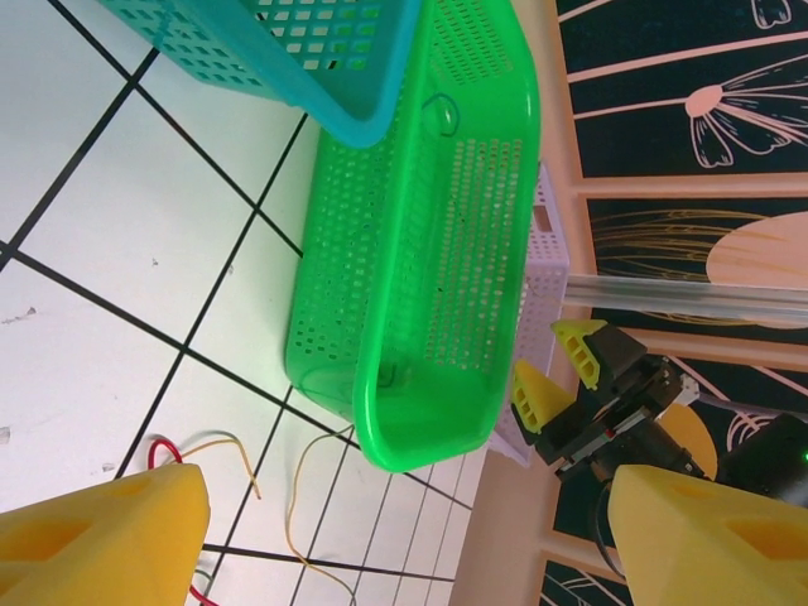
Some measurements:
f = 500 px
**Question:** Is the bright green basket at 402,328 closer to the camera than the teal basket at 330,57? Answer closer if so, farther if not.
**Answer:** Farther.

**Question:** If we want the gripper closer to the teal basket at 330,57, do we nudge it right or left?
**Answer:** Left.

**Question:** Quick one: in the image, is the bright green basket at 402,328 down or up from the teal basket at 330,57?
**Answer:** Down.

